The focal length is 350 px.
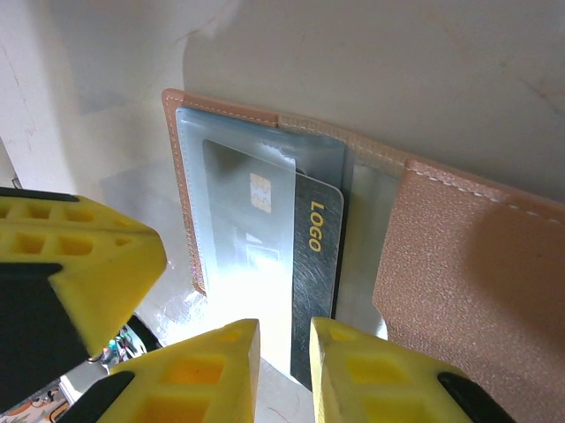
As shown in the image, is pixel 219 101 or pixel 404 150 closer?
pixel 404 150

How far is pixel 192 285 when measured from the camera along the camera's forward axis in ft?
0.67

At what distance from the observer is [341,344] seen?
0.07 metres

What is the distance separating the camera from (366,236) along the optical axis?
9.7 cm

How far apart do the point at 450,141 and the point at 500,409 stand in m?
0.05

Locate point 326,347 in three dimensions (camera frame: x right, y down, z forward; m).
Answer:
(0.010, 0.029, 0.073)

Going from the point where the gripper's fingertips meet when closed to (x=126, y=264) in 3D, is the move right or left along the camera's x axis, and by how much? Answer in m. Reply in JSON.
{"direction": "left", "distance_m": 0.053}

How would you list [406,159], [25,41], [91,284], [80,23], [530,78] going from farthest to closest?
[25,41], [80,23], [91,284], [406,159], [530,78]

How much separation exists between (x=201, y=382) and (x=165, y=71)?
117mm

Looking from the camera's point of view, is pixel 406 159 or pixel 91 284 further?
pixel 91 284

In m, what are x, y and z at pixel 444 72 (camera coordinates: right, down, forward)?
(0.033, -0.028, 0.069)

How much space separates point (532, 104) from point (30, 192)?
0.15m

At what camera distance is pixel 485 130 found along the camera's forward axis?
6.8cm

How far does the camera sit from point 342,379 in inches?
2.41

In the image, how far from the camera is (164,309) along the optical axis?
0.26 meters

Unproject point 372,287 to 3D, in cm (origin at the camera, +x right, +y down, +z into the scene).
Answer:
(2.7, 2.2, 10.1)

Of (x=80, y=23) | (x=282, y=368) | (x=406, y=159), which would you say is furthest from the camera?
(x=80, y=23)

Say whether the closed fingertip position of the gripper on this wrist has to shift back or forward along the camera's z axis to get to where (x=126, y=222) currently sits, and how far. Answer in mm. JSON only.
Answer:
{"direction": "forward", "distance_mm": 36}

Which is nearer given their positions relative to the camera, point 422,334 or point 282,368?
point 422,334

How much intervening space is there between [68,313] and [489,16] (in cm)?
12.7

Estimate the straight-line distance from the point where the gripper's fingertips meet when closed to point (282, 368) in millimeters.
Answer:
56

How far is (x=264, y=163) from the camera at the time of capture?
0.327ft

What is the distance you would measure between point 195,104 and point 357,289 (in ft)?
0.29

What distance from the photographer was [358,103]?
8.5 centimetres

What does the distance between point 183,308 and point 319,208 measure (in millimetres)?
172

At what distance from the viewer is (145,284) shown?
0.13m

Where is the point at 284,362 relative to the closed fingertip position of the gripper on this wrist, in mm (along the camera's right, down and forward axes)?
(0, 26, 43)
